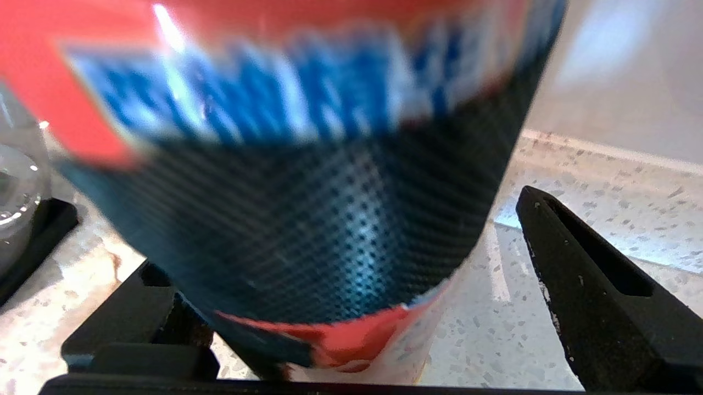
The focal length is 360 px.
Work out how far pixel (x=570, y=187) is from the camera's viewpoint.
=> Looking through the camera, pixel (x=570, y=187) is about 151mm away.
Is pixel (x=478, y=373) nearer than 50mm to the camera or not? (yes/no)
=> no
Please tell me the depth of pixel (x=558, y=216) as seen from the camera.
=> The depth of pixel (x=558, y=216) is 129mm.
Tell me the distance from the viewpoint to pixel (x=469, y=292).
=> From the viewpoint of this photo, pixel (x=469, y=292) is 136mm away.
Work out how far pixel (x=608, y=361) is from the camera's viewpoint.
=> The camera sees pixel (x=608, y=361) at a depth of 94mm.
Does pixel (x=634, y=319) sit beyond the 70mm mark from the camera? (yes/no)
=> yes
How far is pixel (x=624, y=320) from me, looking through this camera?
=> The range from the camera to pixel (x=624, y=320) is 91mm.
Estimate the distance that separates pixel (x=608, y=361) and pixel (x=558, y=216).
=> Between pixel (x=608, y=361) and pixel (x=558, y=216), the distance is 52mm.
